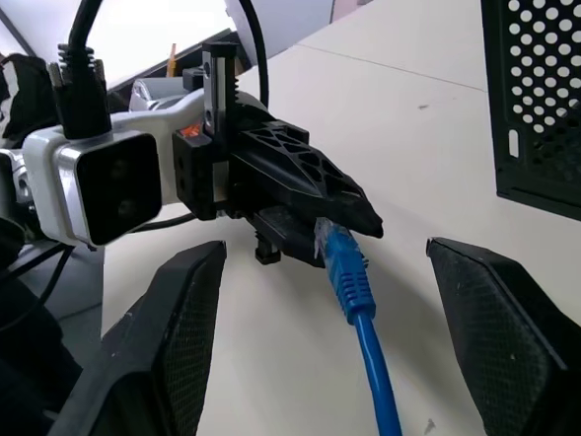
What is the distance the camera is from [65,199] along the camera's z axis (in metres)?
0.157

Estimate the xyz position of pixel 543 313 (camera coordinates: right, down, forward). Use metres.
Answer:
(0.042, 0.016, 0.065)

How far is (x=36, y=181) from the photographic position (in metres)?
0.158

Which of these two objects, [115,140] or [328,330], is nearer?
[115,140]

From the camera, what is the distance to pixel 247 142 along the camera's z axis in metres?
0.168

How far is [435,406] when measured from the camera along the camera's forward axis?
0.564ft

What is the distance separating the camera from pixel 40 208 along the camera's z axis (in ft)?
0.536

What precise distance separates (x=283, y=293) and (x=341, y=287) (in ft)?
0.476

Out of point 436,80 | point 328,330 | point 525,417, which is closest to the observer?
point 525,417

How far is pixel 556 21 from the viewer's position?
14.6 centimetres

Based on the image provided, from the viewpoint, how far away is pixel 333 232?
129mm

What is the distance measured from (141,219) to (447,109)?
0.921 feet

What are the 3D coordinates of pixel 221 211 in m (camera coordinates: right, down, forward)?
(-0.034, -0.003, 0.190)

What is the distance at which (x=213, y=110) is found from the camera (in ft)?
0.547

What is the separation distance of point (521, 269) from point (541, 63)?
0.420ft

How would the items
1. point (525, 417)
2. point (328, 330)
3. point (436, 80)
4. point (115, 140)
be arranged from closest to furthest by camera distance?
point (525, 417) → point (115, 140) → point (328, 330) → point (436, 80)

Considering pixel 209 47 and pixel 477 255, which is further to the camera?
pixel 209 47

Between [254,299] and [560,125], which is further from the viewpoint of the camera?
[254,299]

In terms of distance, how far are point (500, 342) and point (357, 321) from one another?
0.046 meters

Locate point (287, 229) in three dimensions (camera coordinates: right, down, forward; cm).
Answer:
(-0.1, 0.4, 15.5)

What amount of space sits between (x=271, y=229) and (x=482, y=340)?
98 millimetres

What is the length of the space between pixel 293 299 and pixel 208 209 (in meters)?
0.099

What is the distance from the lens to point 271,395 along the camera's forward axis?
207 millimetres
